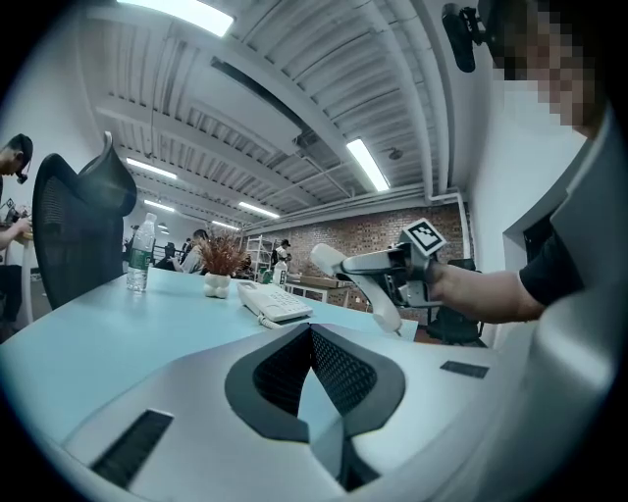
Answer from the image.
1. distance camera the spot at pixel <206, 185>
About 323 cm.
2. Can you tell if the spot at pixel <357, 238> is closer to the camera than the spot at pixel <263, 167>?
No.
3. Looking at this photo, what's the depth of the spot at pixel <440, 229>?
About 244 cm.
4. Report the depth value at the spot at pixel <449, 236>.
About 230 cm.
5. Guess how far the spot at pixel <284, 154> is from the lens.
About 252 cm.
